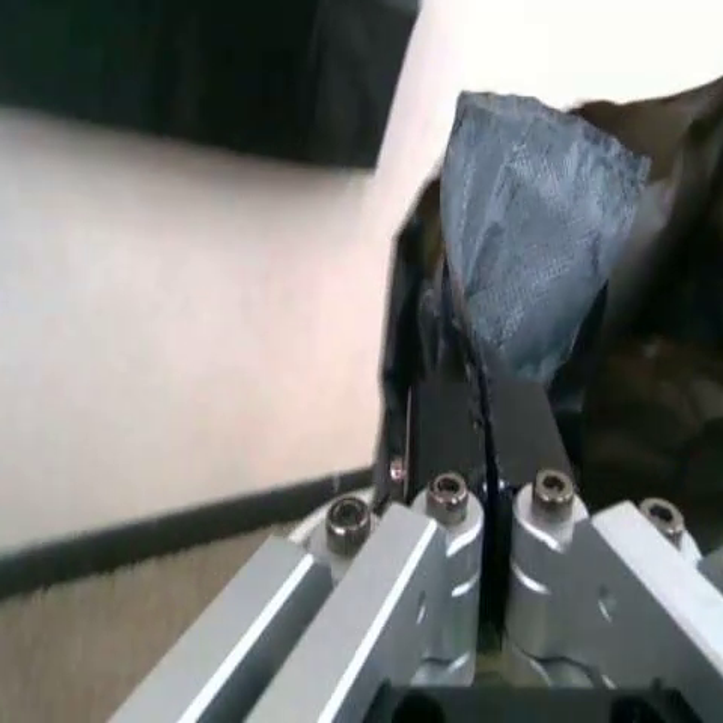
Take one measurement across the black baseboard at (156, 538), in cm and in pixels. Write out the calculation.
True size ≈ 4.2 cm
Edge pixels: (152, 519), (161, 555)
Size in pixels = √((161 - 152)² + (555 - 519)²) = 37 px
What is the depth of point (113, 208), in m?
0.382
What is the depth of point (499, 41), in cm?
48.9
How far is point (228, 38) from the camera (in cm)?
33.6
